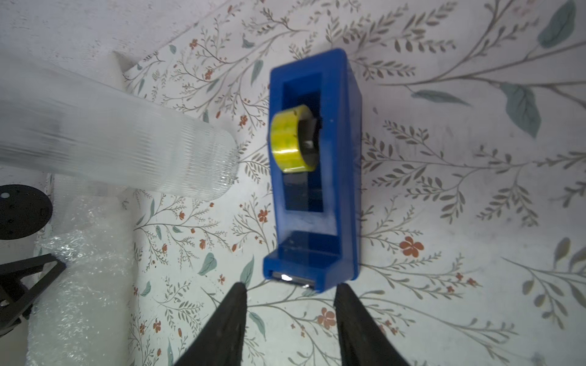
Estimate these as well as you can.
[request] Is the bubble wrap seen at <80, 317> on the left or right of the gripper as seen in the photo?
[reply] Left.
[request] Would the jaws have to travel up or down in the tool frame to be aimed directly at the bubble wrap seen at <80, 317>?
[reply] Down.
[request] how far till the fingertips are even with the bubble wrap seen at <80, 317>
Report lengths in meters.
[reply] Approx. 0.092 m.
